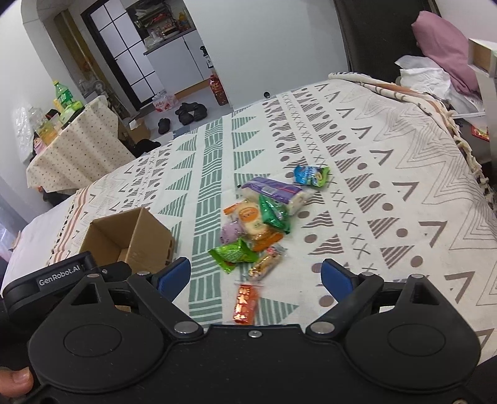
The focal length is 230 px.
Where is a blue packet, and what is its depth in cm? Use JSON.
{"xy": [311, 176], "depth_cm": 35.8}
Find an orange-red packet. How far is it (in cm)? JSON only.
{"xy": [245, 303], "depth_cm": 26.0}
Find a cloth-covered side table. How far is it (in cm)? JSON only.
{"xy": [78, 146], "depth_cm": 76.5}
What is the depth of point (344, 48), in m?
1.246
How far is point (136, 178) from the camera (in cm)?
63.2
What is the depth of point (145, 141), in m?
1.623
